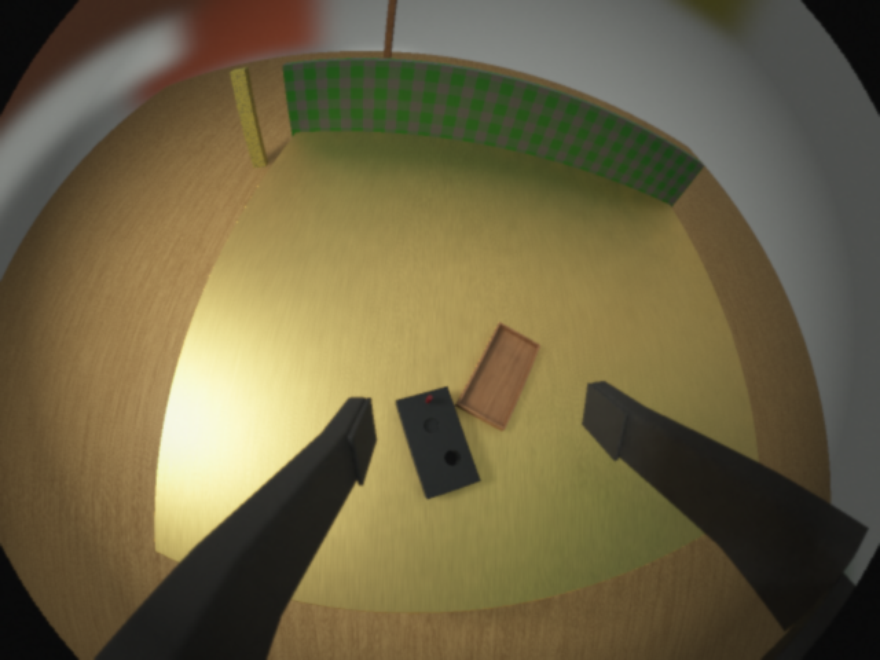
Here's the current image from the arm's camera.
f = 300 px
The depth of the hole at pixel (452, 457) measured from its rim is 1.8 cm.
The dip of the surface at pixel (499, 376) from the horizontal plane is 0°.
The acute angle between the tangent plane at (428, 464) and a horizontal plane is 0°.
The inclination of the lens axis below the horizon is 62°.
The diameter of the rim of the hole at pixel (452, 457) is 1.6 cm.
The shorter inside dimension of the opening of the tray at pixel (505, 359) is 5.4 cm.
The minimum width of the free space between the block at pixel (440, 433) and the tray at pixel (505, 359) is 0.5 cm.
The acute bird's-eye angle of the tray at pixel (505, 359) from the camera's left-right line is 61°.
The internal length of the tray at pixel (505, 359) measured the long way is 11.0 cm.
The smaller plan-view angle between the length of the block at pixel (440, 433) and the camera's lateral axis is 72°.
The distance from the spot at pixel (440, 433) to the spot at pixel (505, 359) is 12.0 cm.
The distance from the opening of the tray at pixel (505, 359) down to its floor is 0.8 cm.
